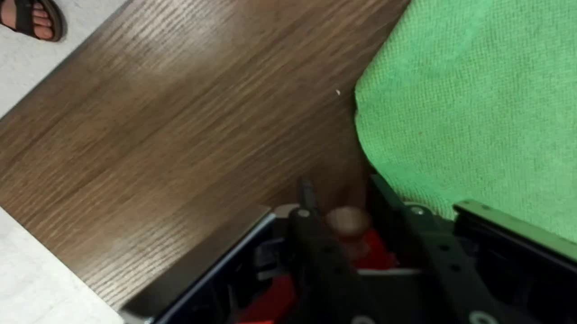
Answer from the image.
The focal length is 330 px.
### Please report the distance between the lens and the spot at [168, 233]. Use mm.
225 mm

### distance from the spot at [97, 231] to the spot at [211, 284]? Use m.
0.18 m

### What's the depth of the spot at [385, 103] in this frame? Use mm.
187 mm

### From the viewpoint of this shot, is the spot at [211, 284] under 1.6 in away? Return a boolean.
False

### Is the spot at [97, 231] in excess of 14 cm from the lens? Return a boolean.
True

